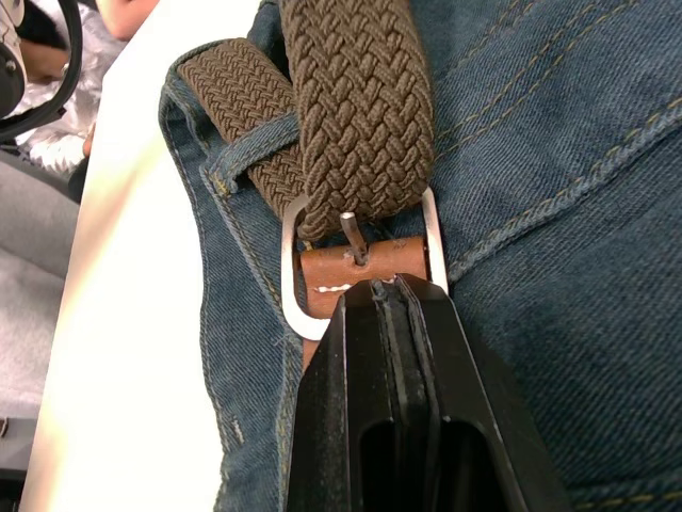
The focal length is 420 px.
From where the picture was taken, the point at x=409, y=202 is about 0.098 meters away.
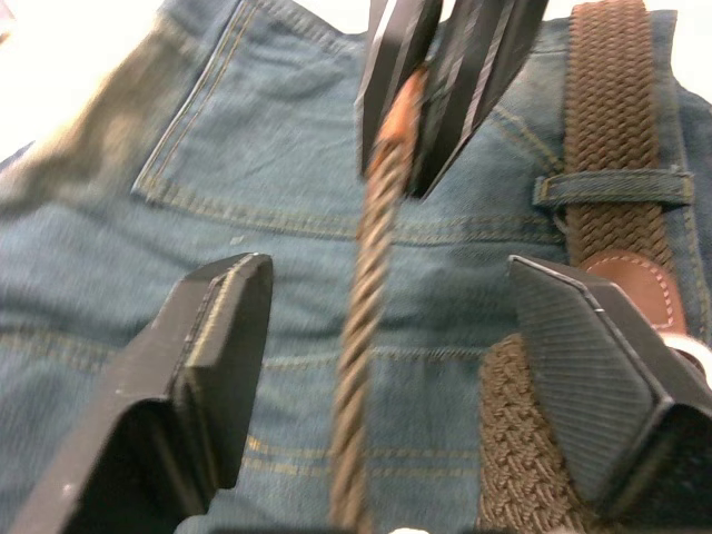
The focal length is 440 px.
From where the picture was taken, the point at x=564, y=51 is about 0.205 meters away.
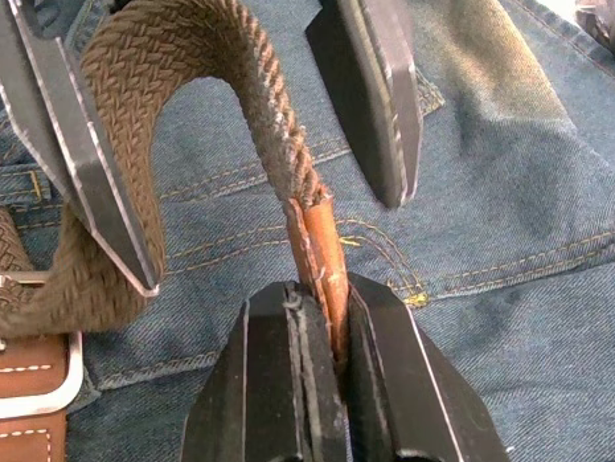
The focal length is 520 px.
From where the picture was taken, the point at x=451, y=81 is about 0.274 meters away.
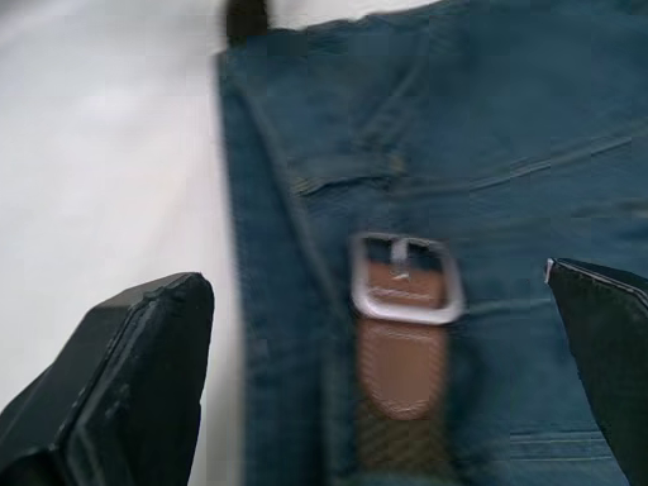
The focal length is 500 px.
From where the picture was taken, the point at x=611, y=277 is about 0.080 meters away.
